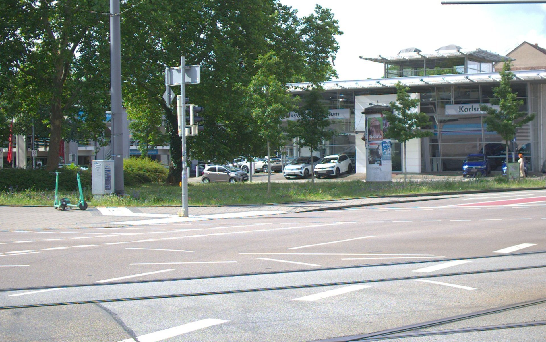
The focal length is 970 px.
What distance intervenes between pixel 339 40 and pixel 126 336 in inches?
1840

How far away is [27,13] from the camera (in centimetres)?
4372

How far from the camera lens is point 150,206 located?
102 ft

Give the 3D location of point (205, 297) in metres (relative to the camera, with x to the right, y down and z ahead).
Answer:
(-0.73, 1.44, 10.83)

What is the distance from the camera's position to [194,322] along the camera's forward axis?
29.4 ft

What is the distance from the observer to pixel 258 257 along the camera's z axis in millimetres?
14841

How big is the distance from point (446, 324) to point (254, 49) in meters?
44.4

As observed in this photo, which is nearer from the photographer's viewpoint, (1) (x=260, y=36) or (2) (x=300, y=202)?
(2) (x=300, y=202)

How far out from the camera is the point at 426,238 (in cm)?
1755

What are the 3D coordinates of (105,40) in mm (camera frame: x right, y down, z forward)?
(-7586, -5737, 44492)

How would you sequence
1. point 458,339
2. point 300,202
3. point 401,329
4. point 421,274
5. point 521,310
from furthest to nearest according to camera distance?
point 300,202 > point 421,274 > point 521,310 > point 401,329 > point 458,339

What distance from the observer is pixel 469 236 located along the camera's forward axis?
17.9 metres

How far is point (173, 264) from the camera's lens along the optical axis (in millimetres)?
14055

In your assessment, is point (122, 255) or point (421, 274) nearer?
point (421, 274)

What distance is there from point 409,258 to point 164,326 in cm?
657

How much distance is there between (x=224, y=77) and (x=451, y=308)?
40.1 metres

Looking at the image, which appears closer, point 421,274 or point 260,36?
point 421,274

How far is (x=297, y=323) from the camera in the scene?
893 centimetres

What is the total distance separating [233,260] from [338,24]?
41.7 m

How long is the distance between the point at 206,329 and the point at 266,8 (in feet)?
135

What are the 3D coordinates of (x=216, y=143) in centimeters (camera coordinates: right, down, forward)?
(-305, -133, 5484)

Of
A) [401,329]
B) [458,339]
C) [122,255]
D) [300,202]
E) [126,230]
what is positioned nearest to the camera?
[458,339]

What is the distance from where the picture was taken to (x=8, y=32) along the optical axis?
4412cm
